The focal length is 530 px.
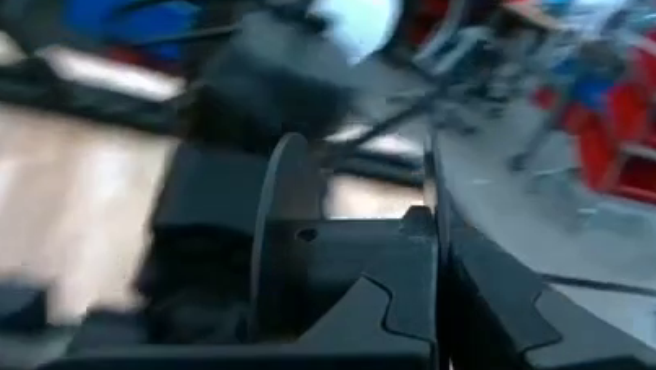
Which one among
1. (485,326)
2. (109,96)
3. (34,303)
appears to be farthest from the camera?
(109,96)

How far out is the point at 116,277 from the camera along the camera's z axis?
444mm

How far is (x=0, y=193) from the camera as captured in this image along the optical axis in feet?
1.573

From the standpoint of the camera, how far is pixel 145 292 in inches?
8.49

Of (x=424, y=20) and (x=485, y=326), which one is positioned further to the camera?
(x=424, y=20)

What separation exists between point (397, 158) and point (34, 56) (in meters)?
0.497

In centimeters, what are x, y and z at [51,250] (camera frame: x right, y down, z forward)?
(-21.7, 5.0, 44.6)

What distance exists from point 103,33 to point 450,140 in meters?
2.296

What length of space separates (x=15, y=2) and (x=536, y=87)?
10.228 feet

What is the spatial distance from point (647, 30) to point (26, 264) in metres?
3.240

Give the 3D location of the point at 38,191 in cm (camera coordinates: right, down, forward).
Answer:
(-25.5, 0.4, 49.8)

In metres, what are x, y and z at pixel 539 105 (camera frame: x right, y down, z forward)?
(1.503, -0.564, 3.557)

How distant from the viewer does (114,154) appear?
588mm

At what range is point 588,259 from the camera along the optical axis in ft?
8.913

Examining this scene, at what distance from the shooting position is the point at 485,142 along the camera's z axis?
3.821 meters

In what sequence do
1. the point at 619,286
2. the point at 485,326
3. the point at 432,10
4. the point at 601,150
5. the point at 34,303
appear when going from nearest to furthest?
the point at 485,326 → the point at 34,303 → the point at 619,286 → the point at 601,150 → the point at 432,10

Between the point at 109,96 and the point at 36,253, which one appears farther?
the point at 109,96

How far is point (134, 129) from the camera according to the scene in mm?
639

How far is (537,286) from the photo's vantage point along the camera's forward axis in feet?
0.236

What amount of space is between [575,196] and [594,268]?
0.740 m

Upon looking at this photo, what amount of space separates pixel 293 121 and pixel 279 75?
0.84 inches

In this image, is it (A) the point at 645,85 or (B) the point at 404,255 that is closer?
(B) the point at 404,255

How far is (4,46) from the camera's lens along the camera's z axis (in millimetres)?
683
